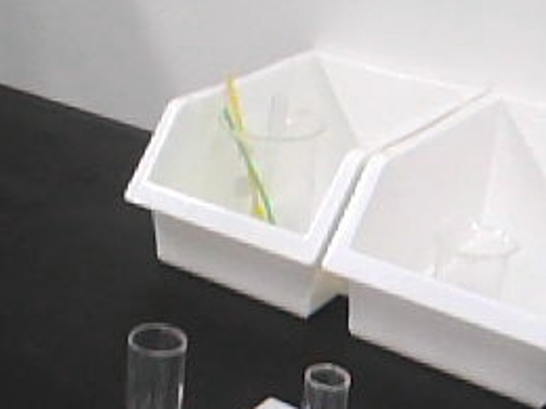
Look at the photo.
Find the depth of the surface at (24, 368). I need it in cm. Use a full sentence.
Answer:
In camera coordinates, the surface at (24, 368) has a depth of 64.4 cm.
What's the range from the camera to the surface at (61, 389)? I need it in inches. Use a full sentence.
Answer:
Along the camera's viewing axis, the surface at (61, 389) is 24.6 in out.
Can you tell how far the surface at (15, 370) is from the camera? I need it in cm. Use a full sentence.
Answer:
From the lens, the surface at (15, 370) is about 64.1 cm away.
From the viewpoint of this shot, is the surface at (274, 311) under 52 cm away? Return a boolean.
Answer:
false
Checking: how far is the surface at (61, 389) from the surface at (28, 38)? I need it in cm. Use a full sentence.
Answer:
A straight line from the surface at (61, 389) to the surface at (28, 38) would be 53.8 cm long.
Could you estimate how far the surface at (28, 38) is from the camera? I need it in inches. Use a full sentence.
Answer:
The surface at (28, 38) is at a depth of 42.0 in.
